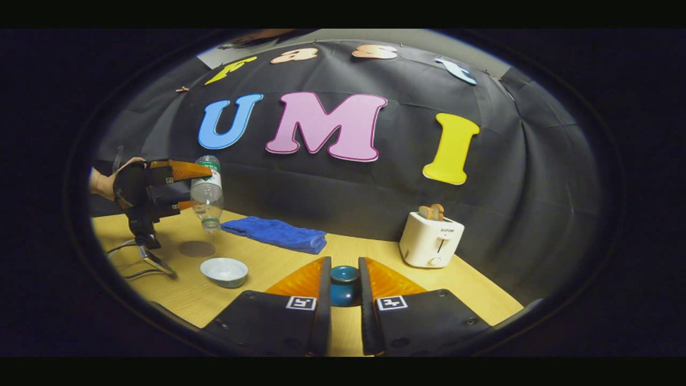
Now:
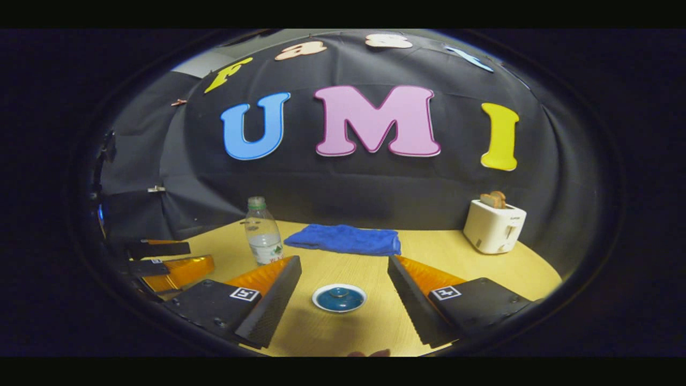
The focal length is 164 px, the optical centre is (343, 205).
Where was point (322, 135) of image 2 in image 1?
[274, 134]
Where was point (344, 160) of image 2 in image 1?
[287, 157]
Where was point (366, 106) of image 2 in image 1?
[318, 112]
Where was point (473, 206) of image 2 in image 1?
[410, 217]
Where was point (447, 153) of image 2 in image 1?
[386, 160]
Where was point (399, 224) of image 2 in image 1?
[334, 228]
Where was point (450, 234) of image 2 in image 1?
[385, 244]
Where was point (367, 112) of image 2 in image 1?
[318, 117]
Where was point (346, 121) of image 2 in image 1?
[297, 123]
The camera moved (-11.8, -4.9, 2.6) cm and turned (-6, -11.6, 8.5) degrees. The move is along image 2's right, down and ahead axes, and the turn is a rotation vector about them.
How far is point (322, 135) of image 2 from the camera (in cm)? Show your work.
In image 1: (274, 134)
Lens distortion: too large to triangulate
Depth ≈ 44.7 cm
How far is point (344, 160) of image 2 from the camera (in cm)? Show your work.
In image 1: (287, 157)
Lens distortion: too large to triangulate
Depth ≈ 47.1 cm
